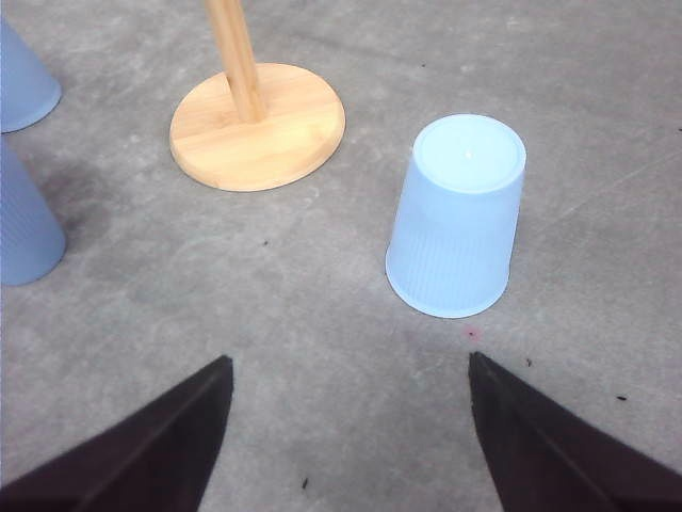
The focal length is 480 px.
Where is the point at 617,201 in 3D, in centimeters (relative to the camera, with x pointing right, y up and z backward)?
(19.7, 3.9, -35.7)

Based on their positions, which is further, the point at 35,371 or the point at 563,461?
the point at 35,371

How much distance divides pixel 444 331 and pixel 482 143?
0.12 meters

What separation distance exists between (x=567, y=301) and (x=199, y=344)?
240 mm

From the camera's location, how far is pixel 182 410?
0.09m

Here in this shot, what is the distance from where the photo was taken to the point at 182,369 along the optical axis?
302 mm

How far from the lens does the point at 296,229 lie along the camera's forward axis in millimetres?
358

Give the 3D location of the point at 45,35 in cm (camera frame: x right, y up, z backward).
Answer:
(-33.1, 23.8, -52.3)

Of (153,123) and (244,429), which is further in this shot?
(153,123)

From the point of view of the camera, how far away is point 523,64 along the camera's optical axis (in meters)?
0.45

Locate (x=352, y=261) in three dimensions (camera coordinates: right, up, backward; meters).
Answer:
(0.001, -0.005, -0.341)

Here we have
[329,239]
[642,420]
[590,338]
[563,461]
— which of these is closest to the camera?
[563,461]

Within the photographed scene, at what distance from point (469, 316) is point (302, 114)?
222 millimetres

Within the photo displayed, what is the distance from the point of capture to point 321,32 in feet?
1.64

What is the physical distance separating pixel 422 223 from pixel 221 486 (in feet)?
0.59

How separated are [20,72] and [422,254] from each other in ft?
1.29

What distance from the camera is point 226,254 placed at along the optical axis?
35.0cm

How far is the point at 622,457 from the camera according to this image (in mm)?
78

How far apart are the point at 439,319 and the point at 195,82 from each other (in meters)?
0.33

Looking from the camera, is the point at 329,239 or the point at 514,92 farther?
the point at 514,92

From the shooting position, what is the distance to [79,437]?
28.2cm

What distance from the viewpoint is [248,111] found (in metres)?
0.40

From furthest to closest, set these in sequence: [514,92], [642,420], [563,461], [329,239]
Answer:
1. [514,92]
2. [329,239]
3. [642,420]
4. [563,461]
